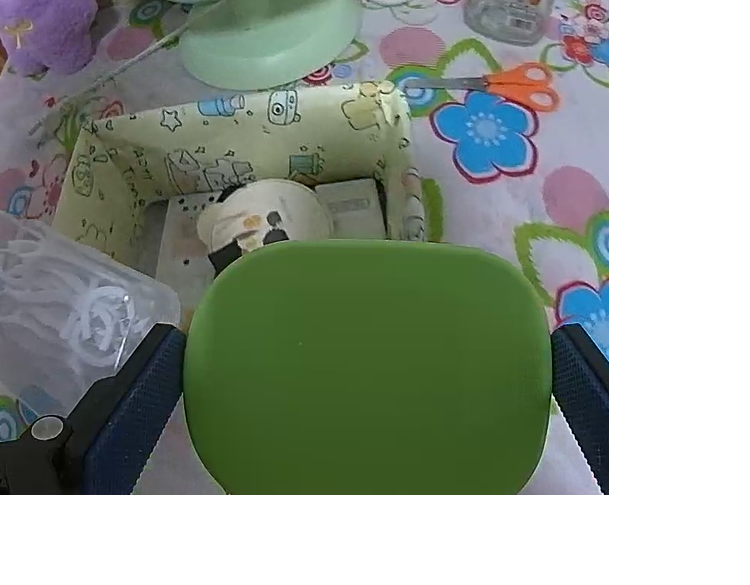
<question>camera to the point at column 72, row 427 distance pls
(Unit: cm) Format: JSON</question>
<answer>{"value_cm": 7.8}</answer>
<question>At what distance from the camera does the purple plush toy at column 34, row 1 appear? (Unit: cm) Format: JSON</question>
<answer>{"value_cm": 35.7}</answer>
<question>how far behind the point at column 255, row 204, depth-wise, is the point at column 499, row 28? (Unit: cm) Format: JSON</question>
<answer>{"value_cm": 6.6}</answer>
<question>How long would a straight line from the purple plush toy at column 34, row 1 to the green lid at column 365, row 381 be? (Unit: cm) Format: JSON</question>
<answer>{"value_cm": 46.3}</answer>
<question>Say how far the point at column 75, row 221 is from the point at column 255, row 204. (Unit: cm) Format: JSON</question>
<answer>{"value_cm": 10.8}</answer>
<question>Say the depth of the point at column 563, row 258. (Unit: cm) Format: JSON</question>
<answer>{"value_cm": 27.7}</answer>
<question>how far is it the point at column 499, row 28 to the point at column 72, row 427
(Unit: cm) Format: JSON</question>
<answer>{"value_cm": 40.4}</answer>
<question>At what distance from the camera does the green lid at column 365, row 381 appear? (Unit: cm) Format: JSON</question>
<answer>{"value_cm": 10.4}</answer>
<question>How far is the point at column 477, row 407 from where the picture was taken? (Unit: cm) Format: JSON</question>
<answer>{"value_cm": 9.9}</answer>
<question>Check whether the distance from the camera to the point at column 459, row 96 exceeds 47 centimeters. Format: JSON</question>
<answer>{"value": false}</answer>
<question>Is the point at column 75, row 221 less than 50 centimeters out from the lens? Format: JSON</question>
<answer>{"value": true}</answer>
